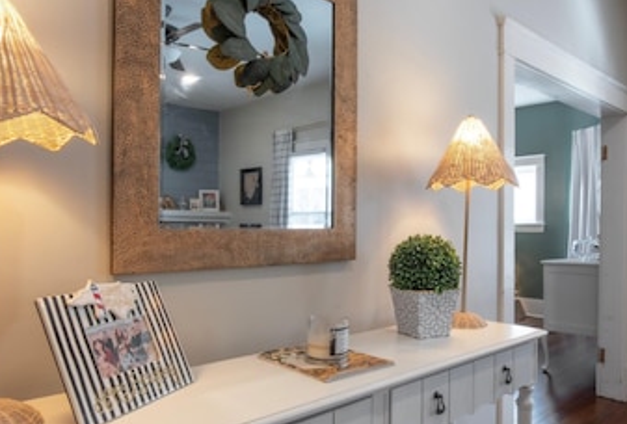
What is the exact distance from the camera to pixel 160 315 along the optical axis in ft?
3.78

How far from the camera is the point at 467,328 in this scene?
1.69 m

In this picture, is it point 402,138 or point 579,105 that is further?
point 579,105

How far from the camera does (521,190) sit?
641 centimetres

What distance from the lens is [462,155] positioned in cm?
175

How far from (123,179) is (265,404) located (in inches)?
23.3

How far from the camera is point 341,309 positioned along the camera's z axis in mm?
1674

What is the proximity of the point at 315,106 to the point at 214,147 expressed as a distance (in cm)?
36

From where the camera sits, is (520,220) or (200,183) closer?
(200,183)

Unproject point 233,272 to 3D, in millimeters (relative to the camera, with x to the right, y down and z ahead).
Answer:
(-202, 166, 1453)

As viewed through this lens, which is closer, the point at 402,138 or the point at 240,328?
the point at 240,328

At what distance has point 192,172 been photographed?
1.37m

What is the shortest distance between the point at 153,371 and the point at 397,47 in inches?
53.0

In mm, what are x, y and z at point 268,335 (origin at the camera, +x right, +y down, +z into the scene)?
(-116, 352, 1501)

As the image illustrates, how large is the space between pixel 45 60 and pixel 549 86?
252 centimetres

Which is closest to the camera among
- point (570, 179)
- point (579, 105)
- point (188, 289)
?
point (188, 289)

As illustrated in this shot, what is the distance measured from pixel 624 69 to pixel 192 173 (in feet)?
10.7

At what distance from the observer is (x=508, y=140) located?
2.33m

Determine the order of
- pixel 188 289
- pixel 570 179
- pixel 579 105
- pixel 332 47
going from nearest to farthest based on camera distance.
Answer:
1. pixel 188 289
2. pixel 332 47
3. pixel 579 105
4. pixel 570 179

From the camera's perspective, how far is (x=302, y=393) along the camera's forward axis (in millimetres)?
1082

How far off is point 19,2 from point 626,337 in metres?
3.65

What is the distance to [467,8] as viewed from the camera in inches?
85.9

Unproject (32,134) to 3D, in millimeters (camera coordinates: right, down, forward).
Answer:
(-516, -140, 1112)
